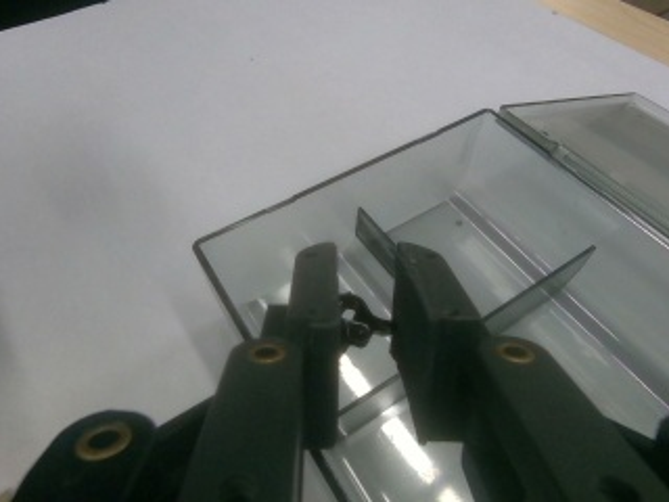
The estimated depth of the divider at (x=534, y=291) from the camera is 150 millimeters.
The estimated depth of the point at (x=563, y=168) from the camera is 163 millimeters.
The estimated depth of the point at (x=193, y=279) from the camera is 183 millimeters.
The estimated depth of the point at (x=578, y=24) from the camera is 301 millimeters.
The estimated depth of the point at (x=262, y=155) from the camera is 227 millimeters.
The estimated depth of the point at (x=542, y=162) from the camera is 170 millimeters.
